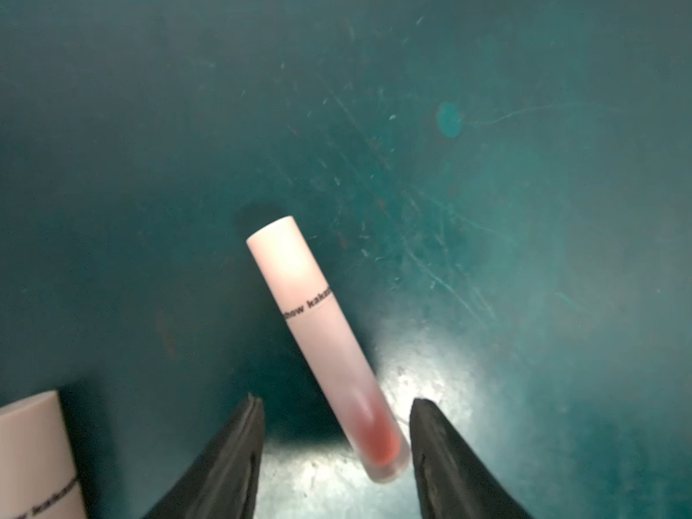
sensor-to-spot at pixel (123, 239) distance	0.102 meters.
3D distance between the spot at pixel (416, 112) and the spot at pixel (280, 347)	0.107 meters.
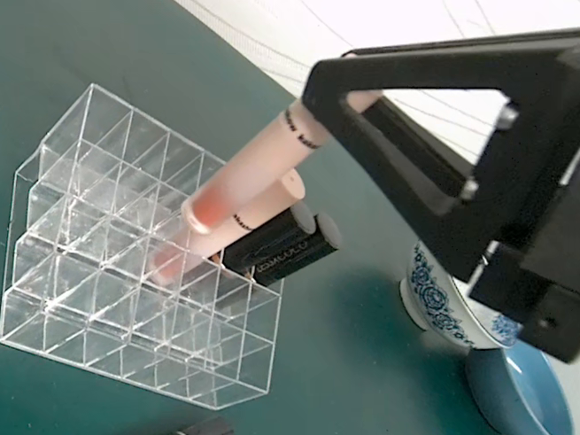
sensor-to-spot at pixel (82, 72) distance	0.375 meters.
3D distance between the spot at pixel (3, 184) and the spot at pixel (82, 72)	0.119 meters.
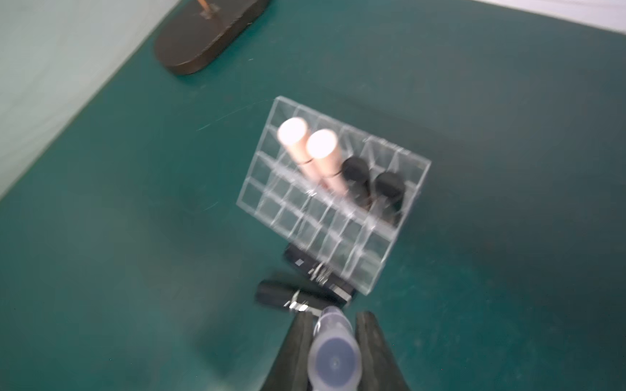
sensor-to-spot at pixel (543, 192) distance	0.206 meters.
3D distance between the spot at pixel (500, 341) and the spot at pixel (103, 22)	0.666 meters.
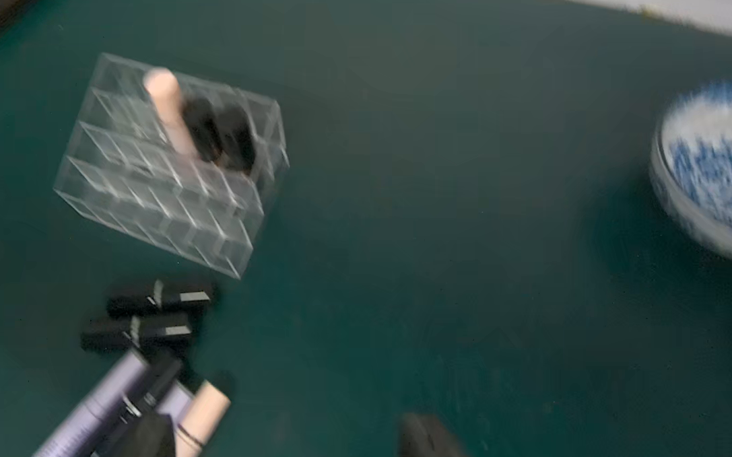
sensor-to-spot at pixel (408, 105) distance	0.401 meters.
3D distance between the spot at pixel (269, 26) and the spot at pixel (729, 50)	0.403 meters.
